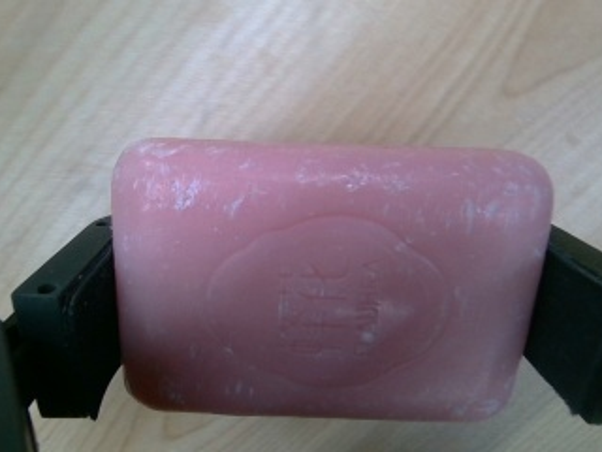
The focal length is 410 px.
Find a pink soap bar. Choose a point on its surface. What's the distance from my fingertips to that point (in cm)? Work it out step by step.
Where the fingertips would meet: pixel (305, 253), depth ≈ 11.4 cm
Pink soap bar: pixel (328, 268), depth ≈ 7.0 cm
Forward = object depth - fingertip depth = 7.0 - 11.4 = -4.4 cm
Right of the fingertips ≈ 0.0 cm
Down from the fingertips ≈ 0.0 cm
Total distance = √(forward² + right² + down²) = √((-4.4)² + 0.0² + 0.0²) = 4.4 cm
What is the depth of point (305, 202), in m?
0.068
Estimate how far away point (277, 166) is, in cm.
6.8
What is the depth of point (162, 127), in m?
0.120
